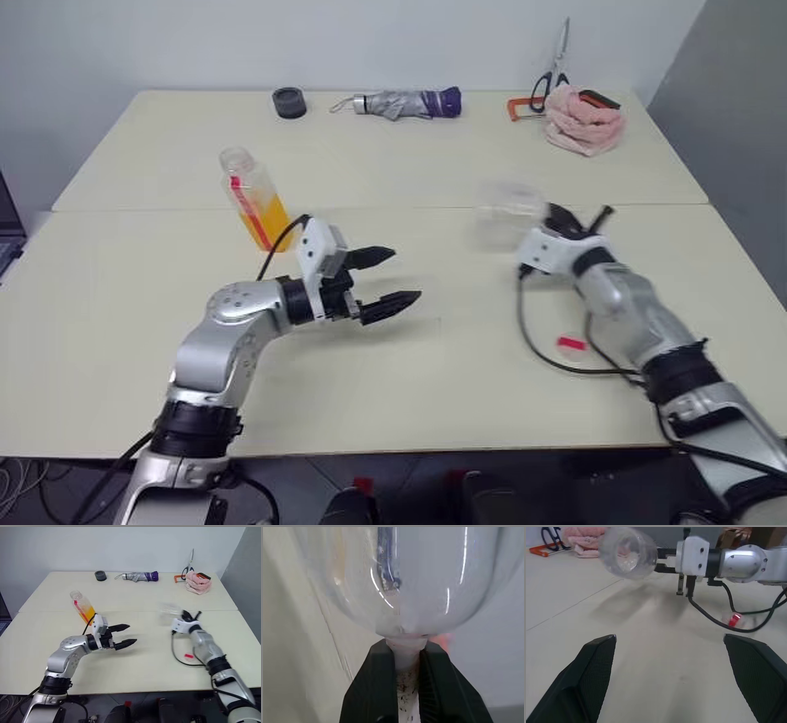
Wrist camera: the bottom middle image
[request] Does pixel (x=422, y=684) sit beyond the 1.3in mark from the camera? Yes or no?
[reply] yes
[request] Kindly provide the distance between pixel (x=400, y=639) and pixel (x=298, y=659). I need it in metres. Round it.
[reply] Approximately 0.09m.
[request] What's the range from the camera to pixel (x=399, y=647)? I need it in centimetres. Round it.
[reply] It's roughly 8cm from the lens.
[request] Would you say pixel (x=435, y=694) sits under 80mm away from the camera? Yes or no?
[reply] yes
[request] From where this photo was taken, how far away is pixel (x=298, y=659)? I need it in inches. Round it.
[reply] I'd say 5in.
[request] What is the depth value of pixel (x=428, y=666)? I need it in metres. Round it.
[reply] Estimated at 0.07m.
